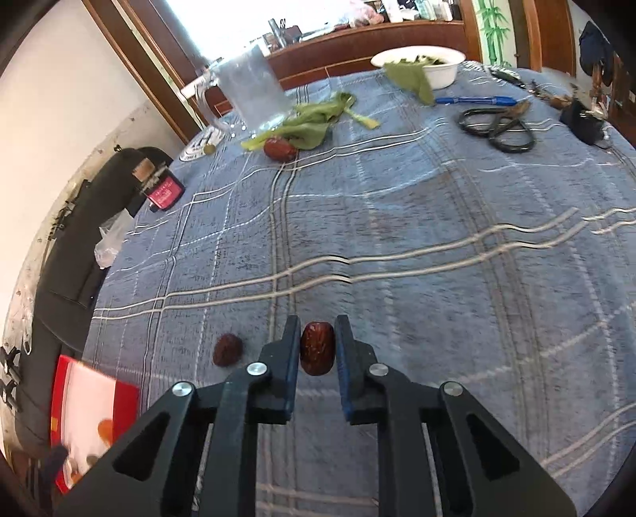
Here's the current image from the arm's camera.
Prompt: How much farther from the viewer is the darker date at pixel (227, 349) than the red date at pixel (317, 349) in m? Return JSON.
Response: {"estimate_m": 0.051}

Prompt: Has the white bowl at pixel (445, 74) got more than 0.14 m of space between it and the camera? Return JSON.
Response: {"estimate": true}

Prompt: How far is the pen at pixel (477, 100) from where the picture was taken in m? Return JSON.
Response: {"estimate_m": 0.215}

Prompt: At what distance from the camera does the surface at (486, 170) appear in m? Return JSON.
Response: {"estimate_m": 0.163}

Prompt: Depth check: is the surface at (249, 375) in front of the surface at (259, 300) from the camera's point of view? Return JSON.
Response: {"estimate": true}

Prompt: Looking at this photo, would you say the surface at (286, 451) is nearer to the camera than the surface at (188, 105)? Return JSON.
Response: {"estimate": true}

Prompt: How far is the surface at (350, 292) from where the picture was taken in m? Return JSON.
Response: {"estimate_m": 0.153}

